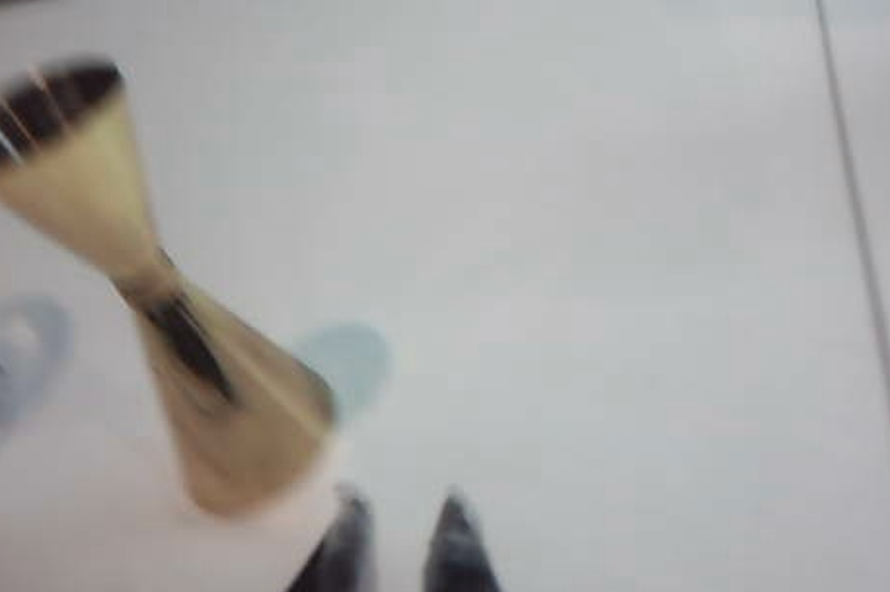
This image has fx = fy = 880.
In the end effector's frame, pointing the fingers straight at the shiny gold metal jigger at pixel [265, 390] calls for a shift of 2.4 in left and 4.4 in down.
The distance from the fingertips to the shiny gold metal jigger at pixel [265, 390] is 7.0 in.
